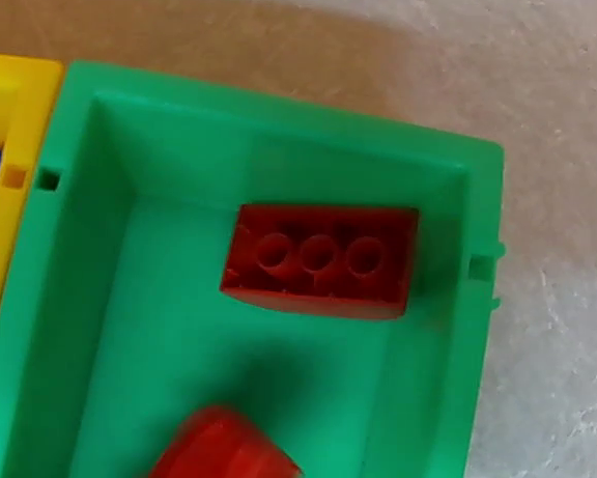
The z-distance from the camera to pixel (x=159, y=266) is 23.8 cm.
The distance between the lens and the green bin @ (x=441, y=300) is 18.2 cm.
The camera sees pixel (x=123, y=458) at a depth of 22.1 cm.
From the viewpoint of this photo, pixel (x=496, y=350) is 24.4 cm away.
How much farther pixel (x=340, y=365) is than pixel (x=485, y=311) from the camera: 6.7 cm.
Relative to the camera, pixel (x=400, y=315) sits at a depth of 21.1 cm.
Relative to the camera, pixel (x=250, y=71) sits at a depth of 26.5 cm.
